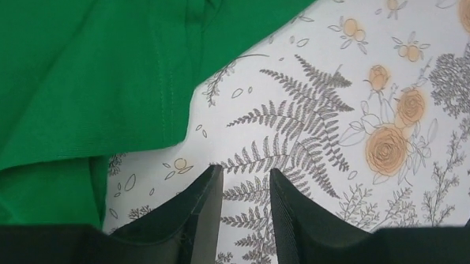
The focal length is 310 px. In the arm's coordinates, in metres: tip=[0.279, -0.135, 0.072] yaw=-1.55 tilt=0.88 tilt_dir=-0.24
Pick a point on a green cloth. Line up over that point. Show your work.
Green cloth: at (114, 29)
Where the gripper would land: (218, 159)
Offset right in the picture ≈ -0.060 m
Offset up in the picture ≈ 0.071 m
Picture right, in the arm's axes = (cos(yaw), sin(yaw)) = (cos(-1.55), sin(-1.55)) = (0.021, -1.000)
Picture up, in the arm's axes = (-sin(yaw), cos(yaw)) = (1.000, 0.021)
Move = offset right × picture right + offset up × picture up = -0.060 × (0.021, -1.000) + 0.071 × (1.000, 0.021) = (0.070, 0.061) m
Target = tip + move = (0.279, -0.135) + (0.070, 0.061) = (0.349, -0.074) m
Length of the move = √(0.070² + 0.061²) = 0.093 m
Lined up to begin with (within 0.02 m)? 0.093 ≥ 0.02, so no
